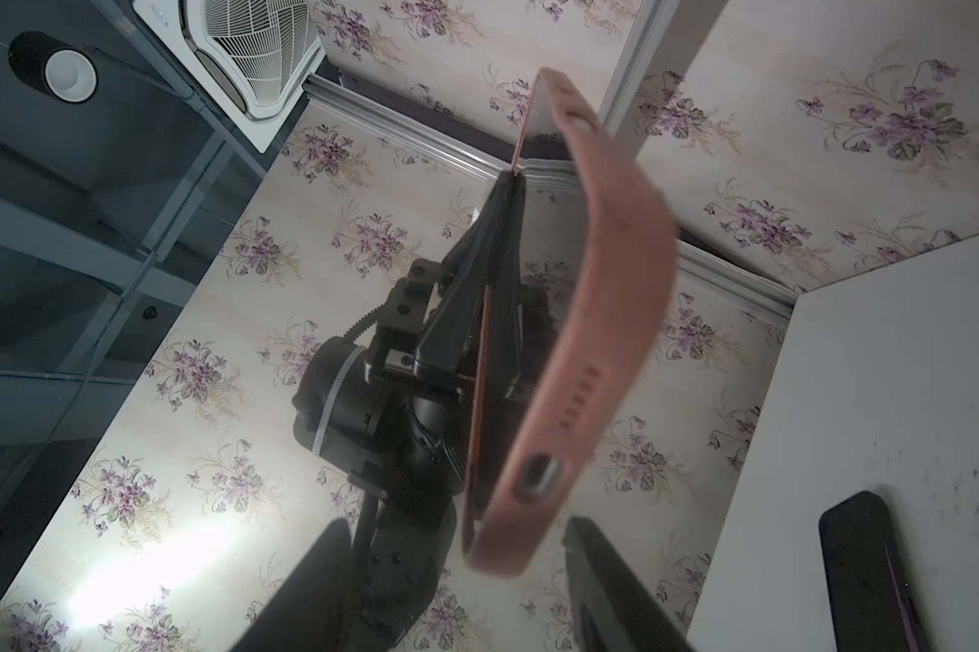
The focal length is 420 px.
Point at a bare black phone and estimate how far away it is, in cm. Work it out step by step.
Location: (876, 623)
Endpoints: (830, 604), (909, 581)
Apparent size = sqrt((909 - 830)^2 + (604 - 581)^2) = 82 px
Physical size ≈ 6.7 cm
Depth = focal length * physical size / apparent size = 420 * 6.7 / 82 = 34.3 cm
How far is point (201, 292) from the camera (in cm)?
77.8
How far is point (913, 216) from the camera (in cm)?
47.1
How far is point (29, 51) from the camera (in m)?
1.291
